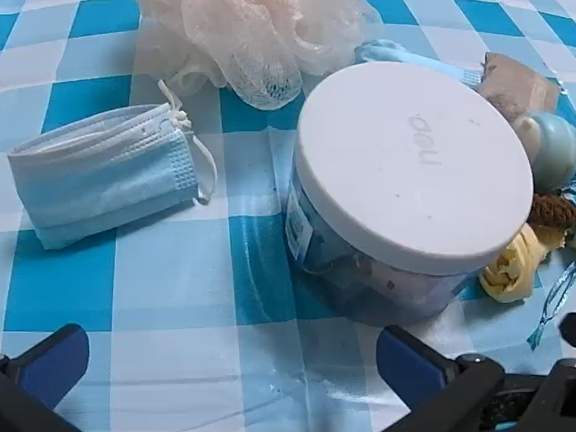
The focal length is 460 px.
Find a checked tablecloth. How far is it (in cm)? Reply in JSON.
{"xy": [176, 300], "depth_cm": 20.5}
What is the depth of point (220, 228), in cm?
22.5
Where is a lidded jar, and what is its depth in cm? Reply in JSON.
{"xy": [409, 177], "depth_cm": 15.4}
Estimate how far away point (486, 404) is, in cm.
7.9
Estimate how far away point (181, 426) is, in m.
0.17
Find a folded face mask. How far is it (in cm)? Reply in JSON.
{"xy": [109, 177], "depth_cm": 20.0}
